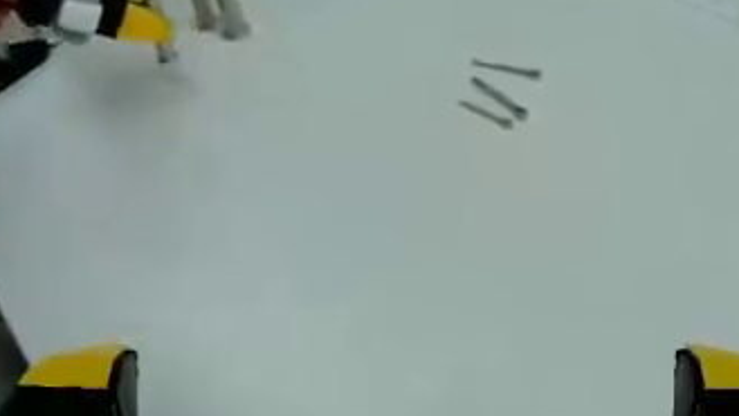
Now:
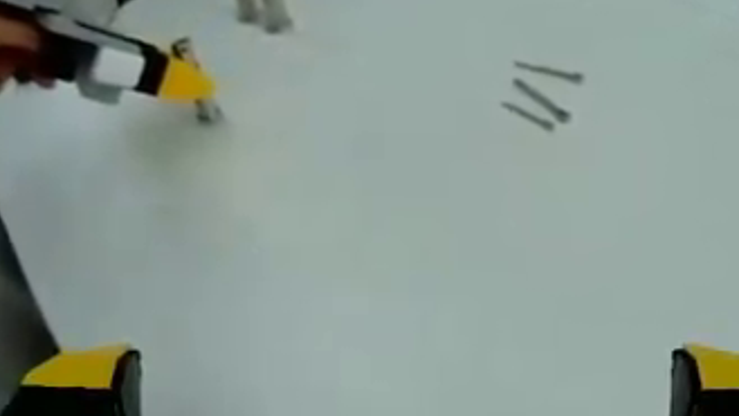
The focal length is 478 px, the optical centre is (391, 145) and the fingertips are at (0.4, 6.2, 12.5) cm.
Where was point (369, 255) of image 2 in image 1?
[333, 257]
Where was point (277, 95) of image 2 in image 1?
[238, 99]
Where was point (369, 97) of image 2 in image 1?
[328, 100]
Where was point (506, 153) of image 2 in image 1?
[469, 151]
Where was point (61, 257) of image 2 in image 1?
[30, 260]
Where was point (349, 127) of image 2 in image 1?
[308, 130]
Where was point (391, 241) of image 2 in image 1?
[355, 243]
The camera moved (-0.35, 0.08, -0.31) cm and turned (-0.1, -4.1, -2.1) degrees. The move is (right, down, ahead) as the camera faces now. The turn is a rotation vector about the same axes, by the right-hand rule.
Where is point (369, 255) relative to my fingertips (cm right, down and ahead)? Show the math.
Same point in image 1: (333, 257)
Lens distortion: small
With the camera's turn undone = (333, 257) rotated by (0.1, 4.1, 2.1) degrees = (363, 254)
Disparity in x = 363 - 369 = -6 px, too small to triangulate
Estimated depth ≈ 23.4 cm
Right of the camera = (x - centre x) · depth / focal length = (369 - 391) · 23.4 / 478 = -1.1 cm
Down from the camera = (y - centre y) · depth / focal length = (255 - 145) · 23.4 / 478 = 5.4 cm
Offset = (right, down, depth) - fingertips = (-1.1, 5.4, 23.4) - (0.4, 6.2, 12.5) = (-1.5, -0.8, 10.9) cm
Between the fingers? no
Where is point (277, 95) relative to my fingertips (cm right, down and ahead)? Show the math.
Same point in image 1: (238, 99)
Lens distortion: small
With the camera's turn undone = (238, 99) rotated by (0.1, 4.1, 2.1) degrees = (277, 94)
Disparity in y = 94 - 95 = -1 px, too small to triangulate
Estimated depth ≈ 34.8 cm
Right of the camera ≈ -8.5 cm
Down from the camera ≈ -3.7 cm
Offset = (right, down, depth) - fingertips = (-8.5, -3.7, 34.8) - (0.4, 6.2, 12.5) = (-8.9, -9.9, 22.3) cm
Between the fingers? no
